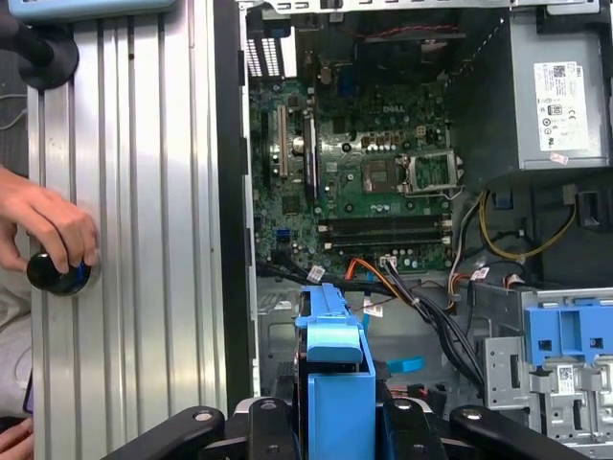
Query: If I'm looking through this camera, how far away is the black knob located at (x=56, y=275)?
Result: ~430 millimeters
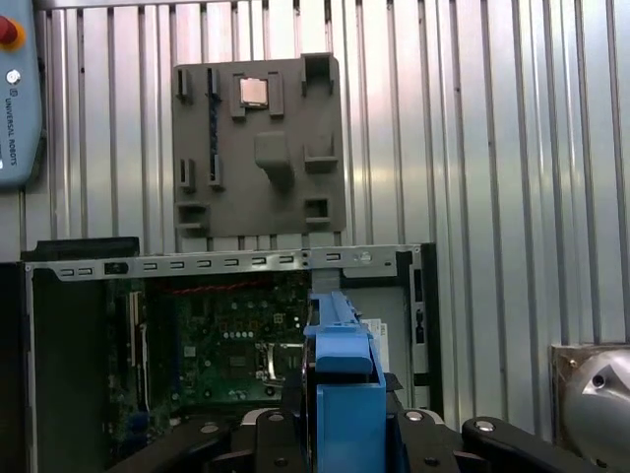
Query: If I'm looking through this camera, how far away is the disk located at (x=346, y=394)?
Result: ~119 millimeters
